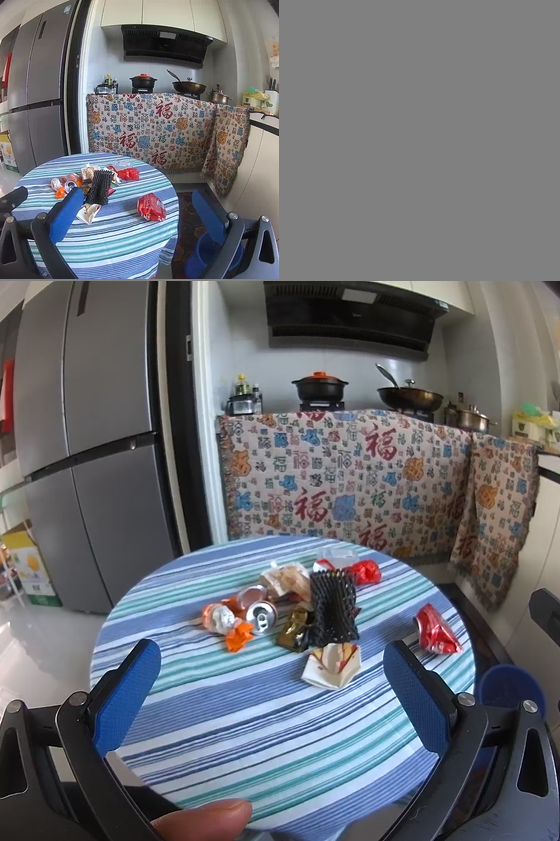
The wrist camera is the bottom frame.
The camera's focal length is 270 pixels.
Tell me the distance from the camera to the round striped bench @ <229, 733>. Roughly 250 mm
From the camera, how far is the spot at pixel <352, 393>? Roughly 1277 mm
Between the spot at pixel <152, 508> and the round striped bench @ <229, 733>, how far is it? Roughly 814 mm
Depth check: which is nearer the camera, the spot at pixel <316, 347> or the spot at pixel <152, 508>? The spot at pixel <152, 508>
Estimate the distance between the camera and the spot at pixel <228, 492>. Roughly 863 mm
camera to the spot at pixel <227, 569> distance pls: Roughly 577 mm
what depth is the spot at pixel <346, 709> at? Roughly 275 mm
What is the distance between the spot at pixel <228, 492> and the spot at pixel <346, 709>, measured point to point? Roughly 761 mm
